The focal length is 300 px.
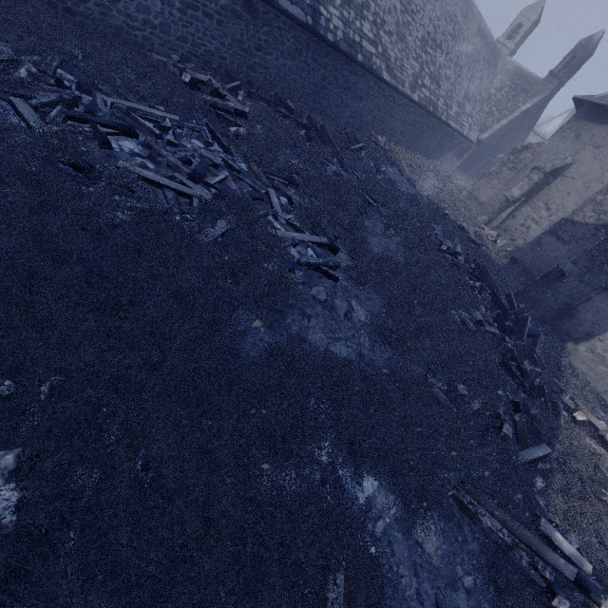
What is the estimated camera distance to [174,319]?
12.2 ft

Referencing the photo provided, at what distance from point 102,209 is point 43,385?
2.58m

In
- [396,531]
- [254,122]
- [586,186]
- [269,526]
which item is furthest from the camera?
[586,186]

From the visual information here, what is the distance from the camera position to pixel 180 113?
24.9 ft

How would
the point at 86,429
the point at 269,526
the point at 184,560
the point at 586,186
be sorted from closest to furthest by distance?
1. the point at 184,560
2. the point at 86,429
3. the point at 269,526
4. the point at 586,186

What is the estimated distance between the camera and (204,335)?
12.5ft

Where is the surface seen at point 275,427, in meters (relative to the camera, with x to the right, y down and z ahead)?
(-0.33, 1.43, 3.53)

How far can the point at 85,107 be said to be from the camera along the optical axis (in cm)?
577

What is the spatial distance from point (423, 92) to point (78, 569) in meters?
22.4

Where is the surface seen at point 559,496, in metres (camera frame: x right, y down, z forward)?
(4.63, 3.49, 5.52)

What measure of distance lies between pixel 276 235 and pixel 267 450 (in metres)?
4.25

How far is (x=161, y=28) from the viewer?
8.59m

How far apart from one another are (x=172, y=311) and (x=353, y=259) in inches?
190

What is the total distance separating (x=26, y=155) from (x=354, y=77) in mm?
13727

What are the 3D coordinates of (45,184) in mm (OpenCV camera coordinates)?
(-3473, -1599, 4078)

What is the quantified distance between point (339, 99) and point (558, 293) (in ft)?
39.8

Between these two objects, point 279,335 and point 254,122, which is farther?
point 254,122

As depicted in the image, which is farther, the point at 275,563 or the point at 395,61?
the point at 395,61

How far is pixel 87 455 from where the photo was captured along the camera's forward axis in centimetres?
246

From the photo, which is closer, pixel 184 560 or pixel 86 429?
pixel 184 560

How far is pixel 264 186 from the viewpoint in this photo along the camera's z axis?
740 cm

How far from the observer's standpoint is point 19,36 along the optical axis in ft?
19.2

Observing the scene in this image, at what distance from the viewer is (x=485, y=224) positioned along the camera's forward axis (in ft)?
56.7
